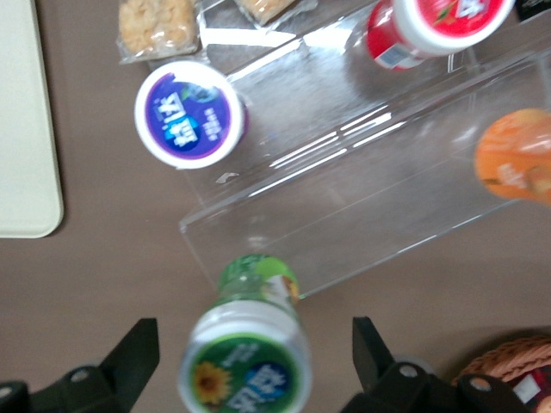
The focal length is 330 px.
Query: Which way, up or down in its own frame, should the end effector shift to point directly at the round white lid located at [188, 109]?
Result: up
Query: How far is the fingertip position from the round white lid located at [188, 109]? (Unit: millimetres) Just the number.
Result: 110
